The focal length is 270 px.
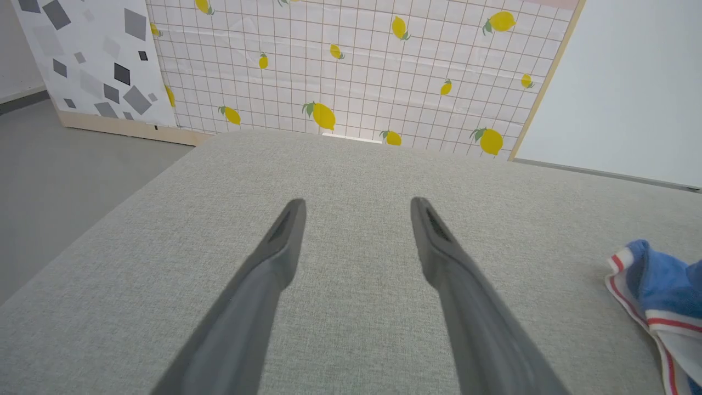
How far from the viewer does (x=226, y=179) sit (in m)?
0.323

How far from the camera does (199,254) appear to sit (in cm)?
22.9

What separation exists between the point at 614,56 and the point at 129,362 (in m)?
1.339

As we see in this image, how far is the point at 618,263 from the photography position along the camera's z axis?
8.00 inches

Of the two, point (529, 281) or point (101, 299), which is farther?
point (529, 281)

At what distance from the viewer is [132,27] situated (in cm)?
80.5

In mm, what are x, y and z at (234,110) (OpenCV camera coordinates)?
(-394, -271, 933)

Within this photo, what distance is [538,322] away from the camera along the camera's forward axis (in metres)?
0.196

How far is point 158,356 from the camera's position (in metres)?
0.164

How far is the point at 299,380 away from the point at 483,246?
19.4 centimetres

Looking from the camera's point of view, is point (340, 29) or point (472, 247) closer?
point (472, 247)

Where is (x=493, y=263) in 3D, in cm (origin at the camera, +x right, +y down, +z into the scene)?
(12.9, 6.6, 23.8)

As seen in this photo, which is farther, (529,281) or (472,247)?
(472,247)

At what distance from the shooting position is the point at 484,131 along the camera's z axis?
86.8cm

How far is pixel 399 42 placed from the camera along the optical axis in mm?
757

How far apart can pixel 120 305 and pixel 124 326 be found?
19mm

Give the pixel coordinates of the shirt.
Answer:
(658, 285)

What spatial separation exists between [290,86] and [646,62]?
118.3cm

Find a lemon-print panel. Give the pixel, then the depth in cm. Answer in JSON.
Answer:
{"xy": [356, 66], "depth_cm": 80.7}
